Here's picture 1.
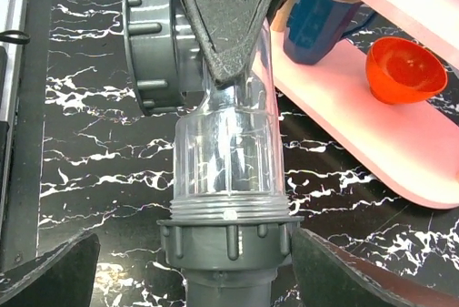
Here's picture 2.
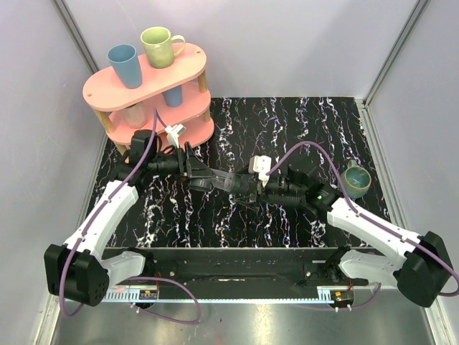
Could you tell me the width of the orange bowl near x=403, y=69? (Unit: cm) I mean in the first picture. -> Looks like 11.0cm.
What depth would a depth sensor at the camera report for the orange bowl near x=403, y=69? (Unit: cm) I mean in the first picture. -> Roughly 51.6cm from the viewpoint.
